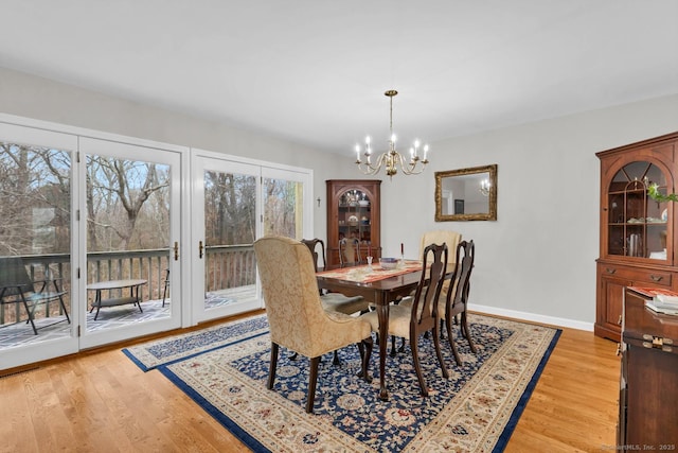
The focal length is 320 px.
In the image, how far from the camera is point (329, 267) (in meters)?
3.35

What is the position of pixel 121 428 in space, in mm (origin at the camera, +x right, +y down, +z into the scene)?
(-1300, 1202, 1908)

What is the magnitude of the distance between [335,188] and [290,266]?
3.55 metres

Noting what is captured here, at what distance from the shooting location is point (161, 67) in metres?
2.61

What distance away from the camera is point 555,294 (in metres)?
3.82

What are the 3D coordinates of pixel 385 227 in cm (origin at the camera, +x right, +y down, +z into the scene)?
(78, 2, 541)

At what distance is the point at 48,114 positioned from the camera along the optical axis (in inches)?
111

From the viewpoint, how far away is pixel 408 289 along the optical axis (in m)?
2.45

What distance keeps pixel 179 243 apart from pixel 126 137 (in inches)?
48.3

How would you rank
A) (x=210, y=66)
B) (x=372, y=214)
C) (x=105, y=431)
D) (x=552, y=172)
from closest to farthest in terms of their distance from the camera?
1. (x=105, y=431)
2. (x=210, y=66)
3. (x=552, y=172)
4. (x=372, y=214)

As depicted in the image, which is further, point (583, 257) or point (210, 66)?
point (583, 257)

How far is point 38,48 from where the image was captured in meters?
2.32

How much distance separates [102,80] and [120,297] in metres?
2.12

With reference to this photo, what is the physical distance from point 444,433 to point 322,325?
93 centimetres

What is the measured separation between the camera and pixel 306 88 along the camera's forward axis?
3.01 meters

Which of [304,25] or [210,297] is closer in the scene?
[304,25]

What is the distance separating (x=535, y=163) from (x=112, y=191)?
15.8 feet

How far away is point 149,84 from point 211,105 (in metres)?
0.63

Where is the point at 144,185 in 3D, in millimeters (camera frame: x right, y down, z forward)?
(-2108, -448, 3465)

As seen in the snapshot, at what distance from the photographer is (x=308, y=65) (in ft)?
8.41

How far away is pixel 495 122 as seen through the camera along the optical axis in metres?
3.97

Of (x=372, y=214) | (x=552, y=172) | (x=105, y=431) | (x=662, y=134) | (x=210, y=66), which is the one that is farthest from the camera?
(x=372, y=214)
